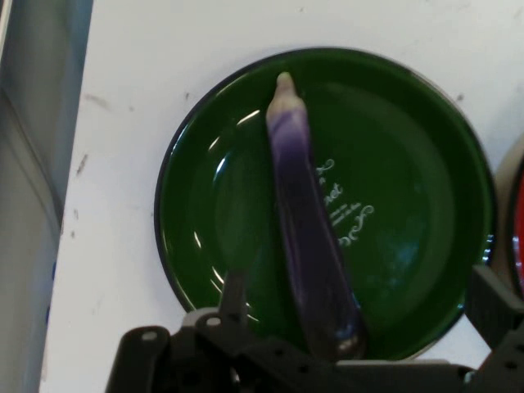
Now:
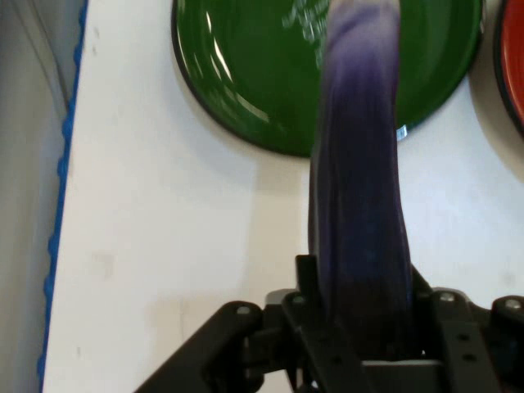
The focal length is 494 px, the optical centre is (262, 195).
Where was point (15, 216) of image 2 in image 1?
[6, 358]
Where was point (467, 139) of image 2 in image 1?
[486, 346]
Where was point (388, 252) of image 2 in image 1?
moved
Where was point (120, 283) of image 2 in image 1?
out of view
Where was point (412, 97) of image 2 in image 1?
[420, 298]
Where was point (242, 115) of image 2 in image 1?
hidden
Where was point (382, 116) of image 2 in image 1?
moved
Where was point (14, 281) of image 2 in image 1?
out of view
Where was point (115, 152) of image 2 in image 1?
[92, 353]
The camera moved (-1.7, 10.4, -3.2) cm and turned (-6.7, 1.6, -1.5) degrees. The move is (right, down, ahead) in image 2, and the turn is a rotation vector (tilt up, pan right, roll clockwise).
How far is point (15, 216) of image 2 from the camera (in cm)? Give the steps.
Same point in image 1: (6, 358)
Lens distortion: small
Corrected for the turn = (6, 358) rotated by (6.7, -1.6, 1.5) degrees = (-7, 291)
Shift in y = 291 - 216 = 75 px
Pixels from centre = 291 - 195 = 96 px
Depth = (focal length × move down - pixels from centre × move ahead) / shift = (494 × 10.4 - 96 × (-3.2)) / 75 = (5137.6 - (-307.2)) / 75 = 5444.8 / 75 = 72.6 cm
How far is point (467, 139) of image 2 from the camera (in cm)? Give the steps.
Same point in image 1: (486, 346)
Lens distortion: small
Corrected for the turn = (486, 346) rotated by (6.7, -1.6, 1.5) degrees = (460, 289)
Shift in y = 289 - 139 = 150 px
Pixels from centre = 289 - 195 = 94 px
Depth = (focal length × move down - pixels from centre × move ahead) / shift = (494 × 10.4 - 94 × (-3.2)) / 150 = (5137.6 - (-300.8)) / 150 = 5438.4 / 150 = 36.3 cm
